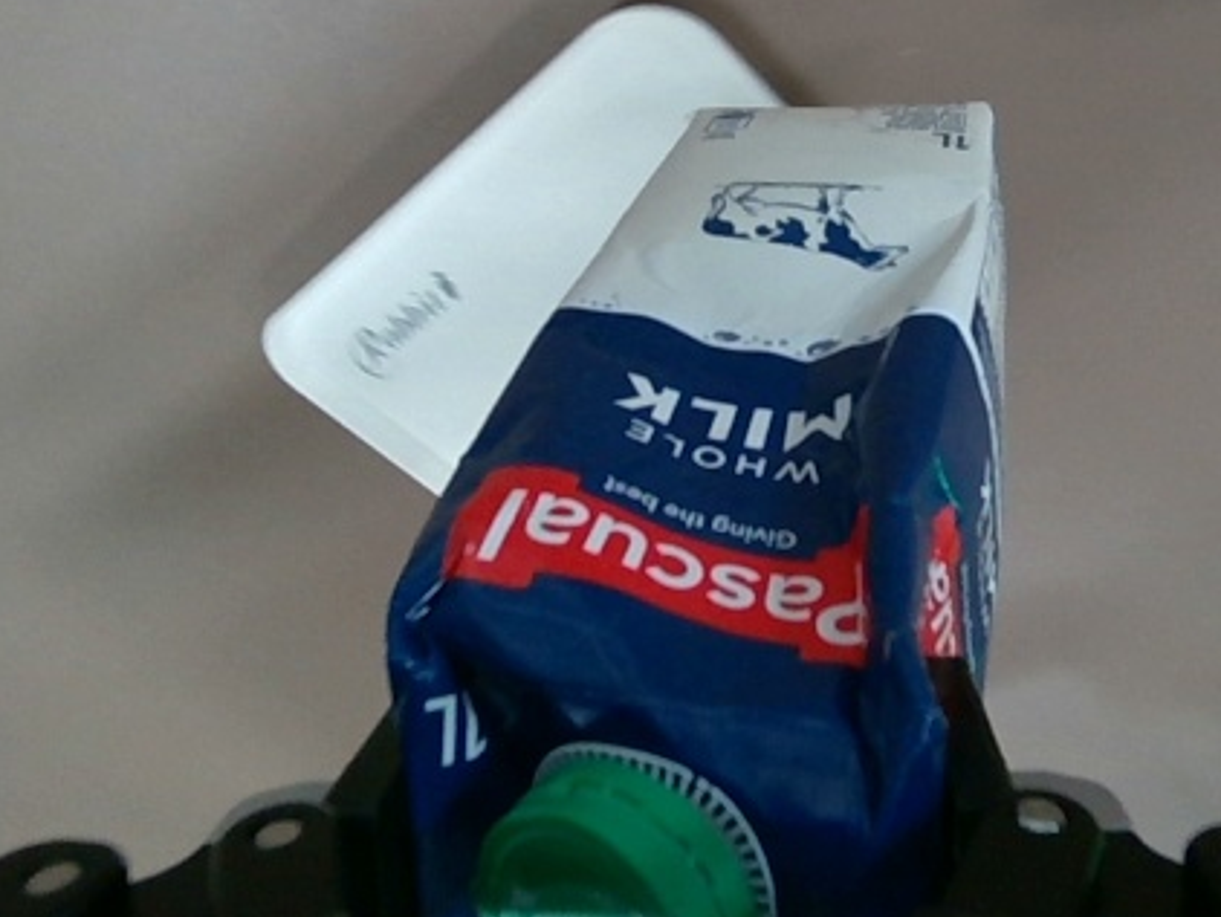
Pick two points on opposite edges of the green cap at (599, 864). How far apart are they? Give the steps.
Actual span ≈ 2.9 cm
Edges: (478, 864), (762, 864)
Apparent span = 762 - 478 = 284 px
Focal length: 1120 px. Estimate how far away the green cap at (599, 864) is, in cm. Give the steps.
Distance from the camera = focal length · actual span / apparent span = 1120 · 2.9 / 284 = 11.4 cm
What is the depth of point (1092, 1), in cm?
40.8
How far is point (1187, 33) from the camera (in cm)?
41.0
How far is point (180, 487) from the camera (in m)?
0.658
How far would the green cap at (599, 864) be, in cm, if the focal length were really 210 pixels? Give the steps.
Distance from the camera = focal length · actual span / apparent span = 210 · 2.9 / 284 = 2.1 cm
